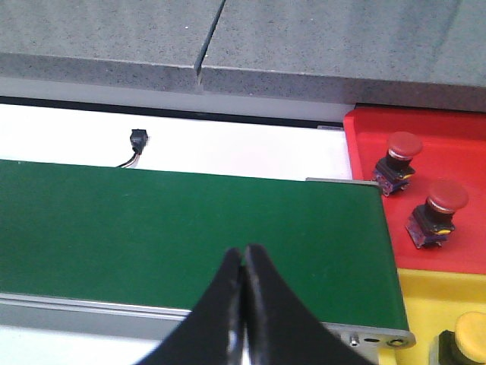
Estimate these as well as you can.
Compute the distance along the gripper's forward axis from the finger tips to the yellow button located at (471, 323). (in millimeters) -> 130 millimeters along the approach axis.
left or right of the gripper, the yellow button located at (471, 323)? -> For the yellow button located at (471, 323), it's right.
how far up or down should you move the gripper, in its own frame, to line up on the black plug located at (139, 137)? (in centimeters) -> Move 6.4 centimeters down.
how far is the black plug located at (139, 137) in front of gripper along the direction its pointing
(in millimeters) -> Approx. 407 millimeters.
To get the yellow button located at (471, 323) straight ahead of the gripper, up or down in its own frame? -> Go down.
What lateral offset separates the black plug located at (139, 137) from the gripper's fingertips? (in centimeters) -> Around 14.7 centimeters left.
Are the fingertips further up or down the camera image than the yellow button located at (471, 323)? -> In the camera image, the fingertips appear further up.
